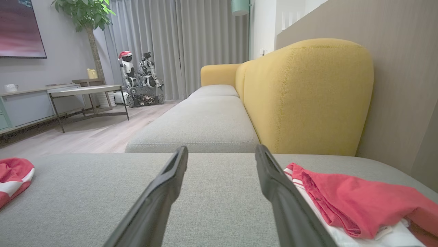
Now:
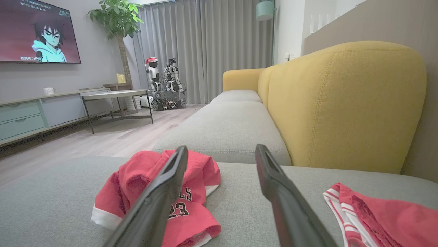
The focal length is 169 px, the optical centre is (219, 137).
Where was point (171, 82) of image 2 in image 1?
[148, 77]
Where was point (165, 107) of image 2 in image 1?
[141, 103]
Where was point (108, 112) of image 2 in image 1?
[79, 109]
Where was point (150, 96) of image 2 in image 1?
[125, 92]
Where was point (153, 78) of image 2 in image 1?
[127, 73]
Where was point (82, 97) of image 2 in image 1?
[50, 94]
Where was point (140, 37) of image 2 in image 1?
[112, 30]
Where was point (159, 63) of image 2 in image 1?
[133, 57]
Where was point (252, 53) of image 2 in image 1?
[229, 48]
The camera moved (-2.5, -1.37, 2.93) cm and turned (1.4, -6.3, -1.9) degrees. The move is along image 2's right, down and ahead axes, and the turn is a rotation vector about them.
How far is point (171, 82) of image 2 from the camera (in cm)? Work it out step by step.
In image 1: (148, 77)
Lens distortion: small
With the camera's turn undone = (148, 77) rotated by (-1.4, 6.3, 1.9) degrees = (171, 82)
Shift in x = 171 - 171 = 0 px, too small to triangulate
Depth by eye ≈ 337.0 cm
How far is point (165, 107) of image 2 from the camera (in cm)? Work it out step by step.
In image 1: (141, 103)
Lens distortion: small
With the camera's turn undone = (141, 103) rotated by (-1.4, 6.3, 1.9) degrees = (164, 106)
Shift in x = 164 - 165 = -1 px, too small to triangulate
Depth by eye ≈ 333.1 cm
